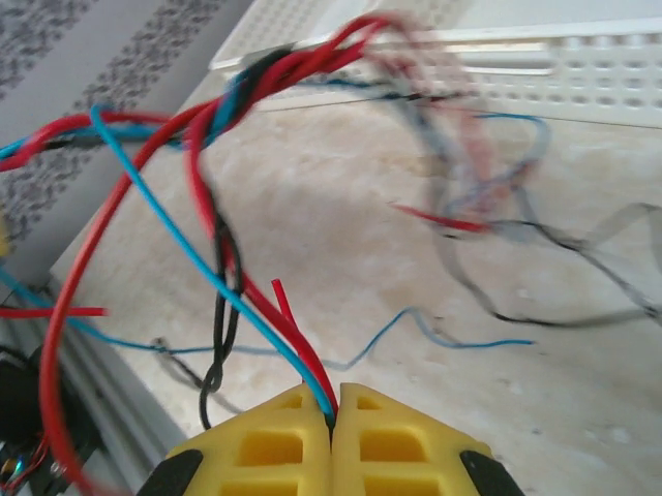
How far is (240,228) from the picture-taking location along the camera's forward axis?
409 millimetres

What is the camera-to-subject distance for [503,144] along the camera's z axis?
0.981 ft

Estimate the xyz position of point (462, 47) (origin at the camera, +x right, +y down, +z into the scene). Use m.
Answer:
(0.086, -0.134, 0.263)

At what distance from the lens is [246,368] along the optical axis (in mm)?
312

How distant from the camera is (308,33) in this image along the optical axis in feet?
1.831

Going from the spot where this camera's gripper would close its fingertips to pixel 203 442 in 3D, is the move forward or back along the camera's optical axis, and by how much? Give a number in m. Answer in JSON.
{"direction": "back", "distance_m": 0.026}

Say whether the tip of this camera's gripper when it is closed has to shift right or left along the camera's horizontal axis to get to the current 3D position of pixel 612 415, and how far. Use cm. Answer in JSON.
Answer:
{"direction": "right", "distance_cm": 13.0}

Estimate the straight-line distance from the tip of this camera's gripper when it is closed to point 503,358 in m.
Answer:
0.163

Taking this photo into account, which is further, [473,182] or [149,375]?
[149,375]

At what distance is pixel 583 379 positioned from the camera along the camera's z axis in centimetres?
20.0

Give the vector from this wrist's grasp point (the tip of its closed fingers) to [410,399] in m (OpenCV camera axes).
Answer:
(0.046, 0.051, 0.144)

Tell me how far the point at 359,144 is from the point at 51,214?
21.11 inches

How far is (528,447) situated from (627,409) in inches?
1.88

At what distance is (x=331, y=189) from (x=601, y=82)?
0.695 feet

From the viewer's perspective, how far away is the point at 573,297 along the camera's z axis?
22.2 cm

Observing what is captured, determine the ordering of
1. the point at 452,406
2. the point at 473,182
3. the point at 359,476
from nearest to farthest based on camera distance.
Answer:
the point at 359,476 < the point at 452,406 < the point at 473,182

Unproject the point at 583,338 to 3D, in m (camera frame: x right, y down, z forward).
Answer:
(0.131, 0.045, 0.209)

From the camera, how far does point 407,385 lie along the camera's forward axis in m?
0.243

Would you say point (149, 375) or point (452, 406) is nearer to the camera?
point (452, 406)

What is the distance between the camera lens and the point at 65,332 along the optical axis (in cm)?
49.0

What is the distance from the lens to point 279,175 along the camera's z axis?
16.68 inches

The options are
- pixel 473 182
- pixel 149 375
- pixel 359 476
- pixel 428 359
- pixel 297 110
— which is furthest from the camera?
pixel 297 110

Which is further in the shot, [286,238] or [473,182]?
[286,238]

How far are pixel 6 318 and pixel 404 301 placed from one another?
2.017 ft

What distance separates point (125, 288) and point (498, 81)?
42.7 cm

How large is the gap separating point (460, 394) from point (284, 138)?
33.2 cm

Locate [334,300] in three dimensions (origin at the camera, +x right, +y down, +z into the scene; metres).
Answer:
(0.002, 0.036, 0.304)
